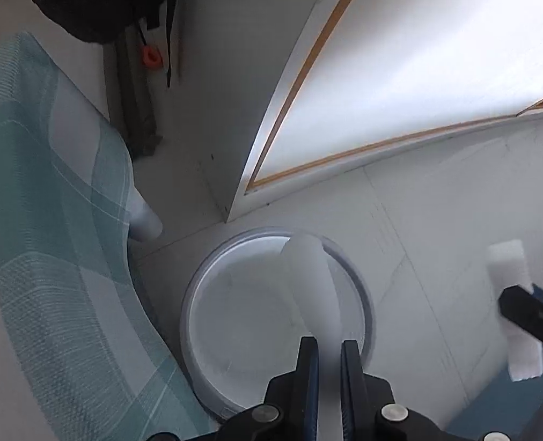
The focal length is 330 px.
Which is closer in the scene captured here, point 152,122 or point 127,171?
point 127,171

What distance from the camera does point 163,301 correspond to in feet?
1.60

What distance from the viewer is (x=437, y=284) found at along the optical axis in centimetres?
59.9

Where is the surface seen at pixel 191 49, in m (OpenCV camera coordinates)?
(-0.120, -0.243, 0.415)

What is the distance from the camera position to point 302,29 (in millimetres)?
186

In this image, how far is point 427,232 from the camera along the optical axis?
2.065 feet

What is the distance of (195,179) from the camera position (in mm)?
558

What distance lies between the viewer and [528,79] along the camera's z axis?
0.42 m

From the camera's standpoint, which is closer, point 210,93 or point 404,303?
point 210,93

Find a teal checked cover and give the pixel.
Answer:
(5, 279)

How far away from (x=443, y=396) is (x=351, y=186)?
0.47 metres

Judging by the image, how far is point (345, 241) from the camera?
22.83 inches

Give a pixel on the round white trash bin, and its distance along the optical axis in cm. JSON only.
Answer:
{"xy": [198, 327], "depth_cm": 28.4}

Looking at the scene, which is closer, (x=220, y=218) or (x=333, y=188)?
(x=220, y=218)

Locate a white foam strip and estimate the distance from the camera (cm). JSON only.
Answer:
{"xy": [312, 279], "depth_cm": 13.6}

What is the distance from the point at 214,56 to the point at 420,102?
0.891 ft

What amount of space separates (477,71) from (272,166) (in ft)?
0.98

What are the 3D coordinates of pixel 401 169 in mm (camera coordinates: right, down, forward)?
(271, -115, 660)

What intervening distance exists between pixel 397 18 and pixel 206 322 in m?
0.30

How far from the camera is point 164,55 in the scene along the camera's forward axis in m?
0.59
